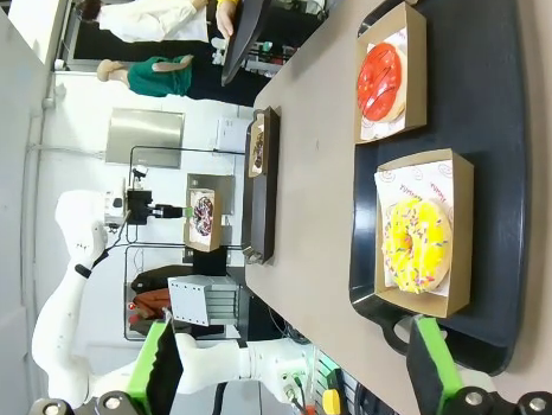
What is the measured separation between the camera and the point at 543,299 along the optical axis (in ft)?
0.909

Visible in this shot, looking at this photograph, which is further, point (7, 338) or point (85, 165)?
point (85, 165)

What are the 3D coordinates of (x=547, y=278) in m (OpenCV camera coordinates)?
(0.204, 0.053, 0.276)

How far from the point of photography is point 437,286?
0.368 metres

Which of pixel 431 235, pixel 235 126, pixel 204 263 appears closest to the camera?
pixel 431 235

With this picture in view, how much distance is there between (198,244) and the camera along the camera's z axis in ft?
3.315

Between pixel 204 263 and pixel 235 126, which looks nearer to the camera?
pixel 204 263

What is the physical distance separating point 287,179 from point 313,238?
0.210 meters

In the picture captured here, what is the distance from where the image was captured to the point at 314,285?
747mm

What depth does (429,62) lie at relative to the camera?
429 mm

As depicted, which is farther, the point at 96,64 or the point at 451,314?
the point at 96,64

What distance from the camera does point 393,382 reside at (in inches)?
18.64

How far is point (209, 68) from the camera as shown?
118.61 inches

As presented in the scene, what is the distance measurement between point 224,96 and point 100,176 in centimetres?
211.8

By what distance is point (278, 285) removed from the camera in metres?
0.961

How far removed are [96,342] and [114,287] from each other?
2.168ft

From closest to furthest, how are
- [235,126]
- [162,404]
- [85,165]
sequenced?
[162,404] < [85,165] < [235,126]

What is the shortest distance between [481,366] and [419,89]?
0.279 m

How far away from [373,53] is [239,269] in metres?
2.087

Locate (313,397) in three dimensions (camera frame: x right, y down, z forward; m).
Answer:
(0.096, 0.495, 1.044)

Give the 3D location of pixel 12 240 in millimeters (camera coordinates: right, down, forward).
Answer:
(-2554, 309, 3618)

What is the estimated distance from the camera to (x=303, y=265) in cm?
80.6

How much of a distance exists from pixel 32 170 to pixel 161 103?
163.5cm
